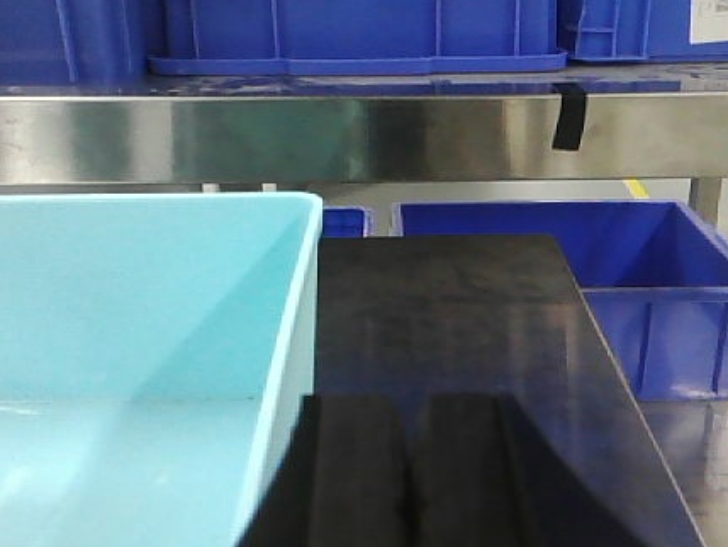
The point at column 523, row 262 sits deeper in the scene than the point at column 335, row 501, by 46.9 centimetres.
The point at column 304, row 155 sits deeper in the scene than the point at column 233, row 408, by 15.7 centimetres.
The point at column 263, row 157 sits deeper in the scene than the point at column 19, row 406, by 15.3 centimetres.
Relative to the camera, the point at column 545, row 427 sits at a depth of 39.1 centimetres.
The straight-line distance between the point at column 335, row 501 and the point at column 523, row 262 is 48.3 centimetres.
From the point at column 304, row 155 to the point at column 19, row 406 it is 23.8 centimetres.
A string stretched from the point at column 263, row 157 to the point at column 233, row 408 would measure 21.1 centimetres.
